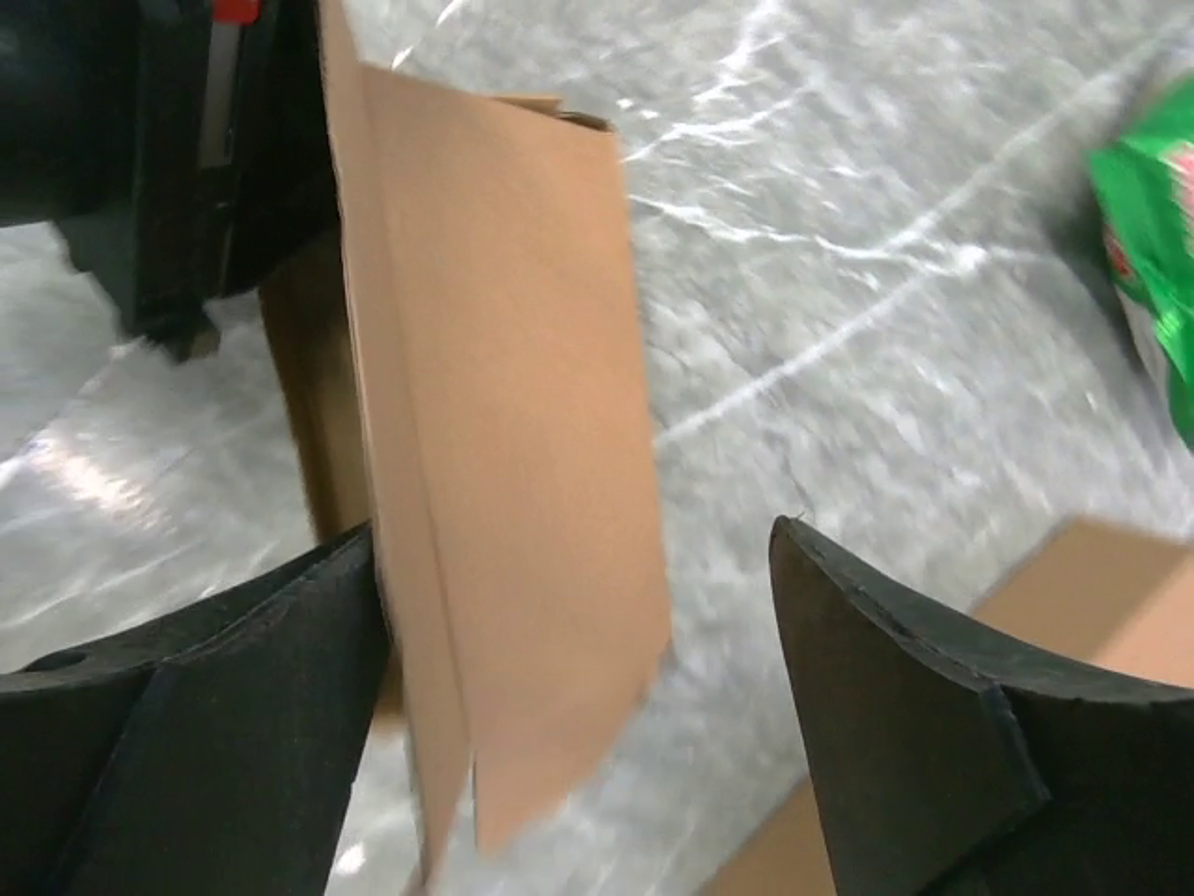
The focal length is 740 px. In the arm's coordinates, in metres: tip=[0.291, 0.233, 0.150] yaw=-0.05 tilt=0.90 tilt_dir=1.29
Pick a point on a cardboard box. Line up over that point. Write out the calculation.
Cardboard box: at (491, 368)
Going straight down, the gripper lands at: (537, 507)
Gap right in the image ≈ -0.013 m
Gap up in the image ≈ 0.038 m
Image right, in the arm's axes = (cos(yaw), sin(yaw)) = (cos(-0.05), sin(-0.05)) = (0.999, -0.050)
Image up, in the arm's axes = (-sin(yaw), cos(yaw)) = (0.050, 0.999)
Move = gap right × image right + gap up × image up = -0.013 × (0.999, -0.050) + 0.038 × (0.050, 0.999) = (-0.011, 0.039) m
New position = tip + move = (0.291, 0.233) + (-0.011, 0.039) = (0.280, 0.272) m
Length of the move = √((-0.011)² + 0.039²) = 0.041 m
Already lined up (within 0.02 m)? 0.041 ≥ 0.02, so no
